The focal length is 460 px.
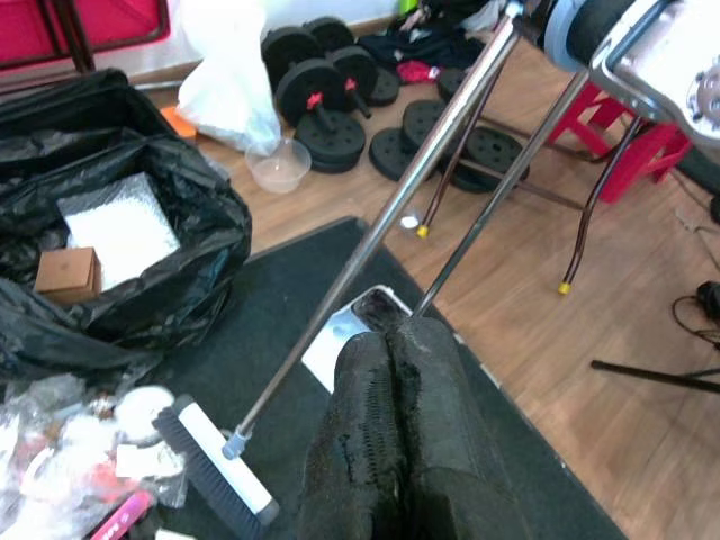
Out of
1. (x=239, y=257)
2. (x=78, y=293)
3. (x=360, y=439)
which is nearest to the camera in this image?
(x=360, y=439)

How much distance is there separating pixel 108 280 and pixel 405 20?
1.417 meters

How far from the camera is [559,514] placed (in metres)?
0.908

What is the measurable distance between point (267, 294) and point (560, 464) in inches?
28.81

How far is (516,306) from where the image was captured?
1.201 meters

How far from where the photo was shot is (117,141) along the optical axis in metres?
0.868

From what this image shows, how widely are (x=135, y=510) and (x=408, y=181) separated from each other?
62.9 centimetres

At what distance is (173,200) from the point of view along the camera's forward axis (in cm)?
89.2

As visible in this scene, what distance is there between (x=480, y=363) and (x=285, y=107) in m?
0.847

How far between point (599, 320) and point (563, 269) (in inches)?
6.73

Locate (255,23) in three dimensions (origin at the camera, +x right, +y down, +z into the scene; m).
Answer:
(-0.281, -0.621, 1.130)

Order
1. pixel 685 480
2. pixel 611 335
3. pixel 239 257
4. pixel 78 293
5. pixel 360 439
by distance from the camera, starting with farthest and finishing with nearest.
pixel 611 335 > pixel 685 480 > pixel 239 257 > pixel 78 293 > pixel 360 439

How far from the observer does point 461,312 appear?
3.735 ft

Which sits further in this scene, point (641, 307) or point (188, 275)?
point (641, 307)

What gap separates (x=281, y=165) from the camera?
123.6 cm

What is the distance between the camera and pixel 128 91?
0.868 metres

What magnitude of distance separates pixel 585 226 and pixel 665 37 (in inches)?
43.92

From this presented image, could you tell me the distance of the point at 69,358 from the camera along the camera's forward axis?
66.4 centimetres

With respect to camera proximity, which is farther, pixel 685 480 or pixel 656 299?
pixel 656 299

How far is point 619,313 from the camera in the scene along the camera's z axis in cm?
128.1

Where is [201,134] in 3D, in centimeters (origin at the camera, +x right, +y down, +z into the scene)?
(-45.2, -37.1, 122.8)

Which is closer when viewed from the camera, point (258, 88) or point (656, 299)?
point (258, 88)

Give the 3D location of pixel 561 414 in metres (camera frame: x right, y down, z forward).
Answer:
(0.454, 0.337, 1.061)
